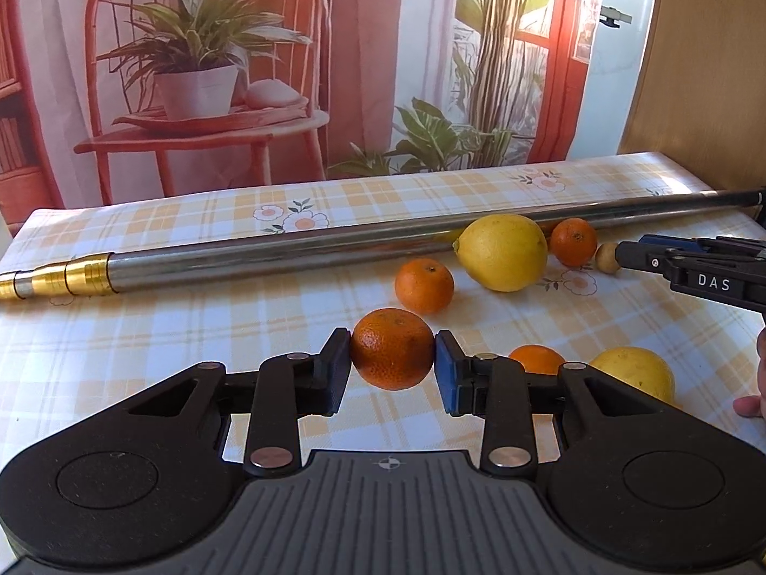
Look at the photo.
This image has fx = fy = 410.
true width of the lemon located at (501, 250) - 5.8 centimeters
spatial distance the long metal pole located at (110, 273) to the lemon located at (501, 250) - 27.1 centimeters
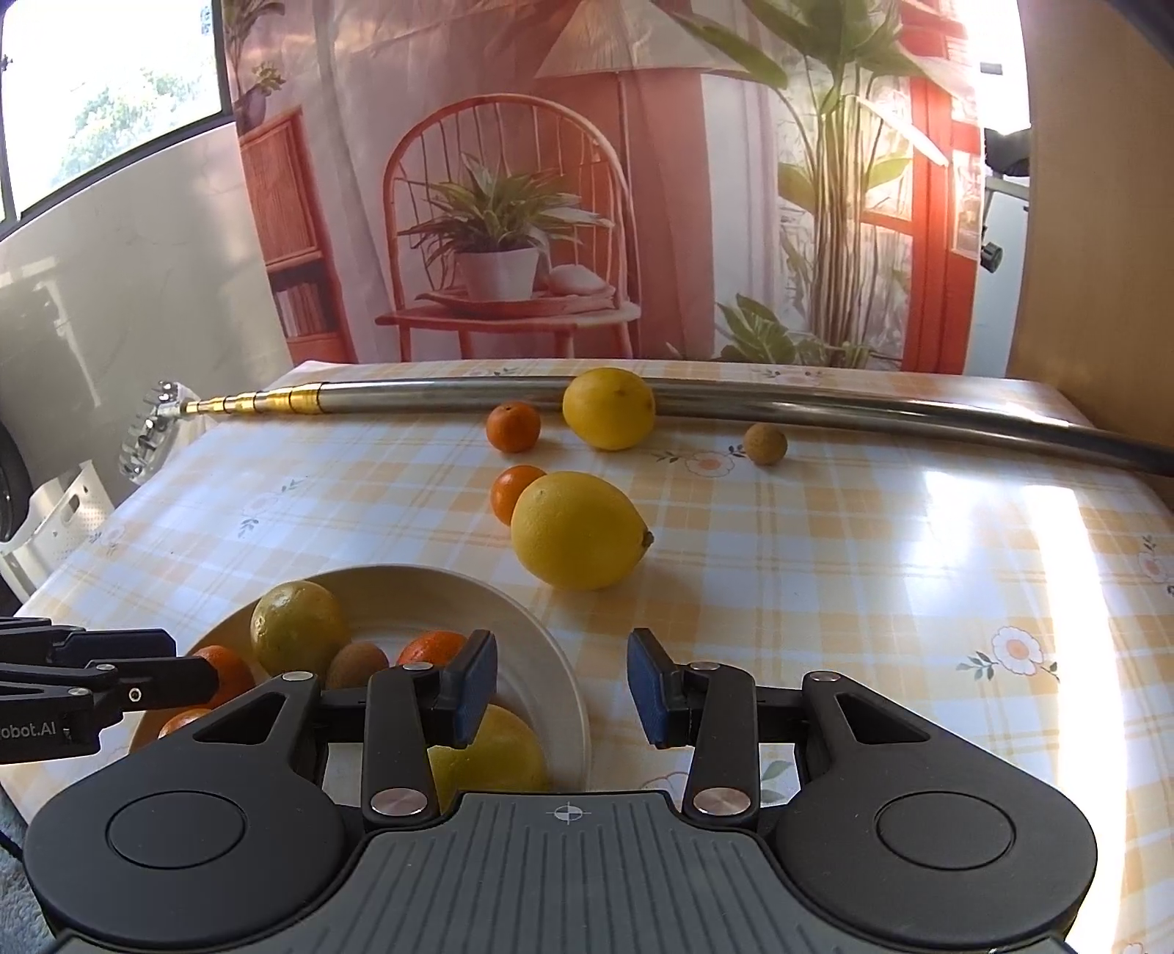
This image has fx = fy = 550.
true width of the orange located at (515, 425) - 3.7 centimeters
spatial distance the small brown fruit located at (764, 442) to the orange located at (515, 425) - 16.3 centimeters
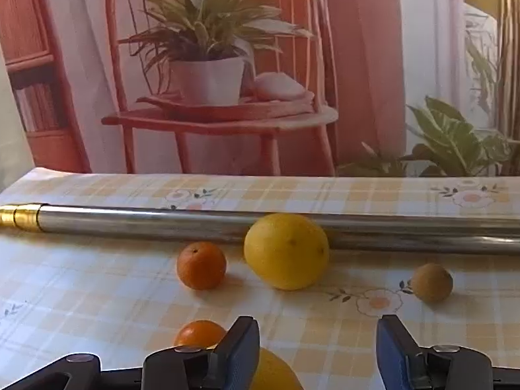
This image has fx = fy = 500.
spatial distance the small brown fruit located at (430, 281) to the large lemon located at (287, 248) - 9.8 centimeters
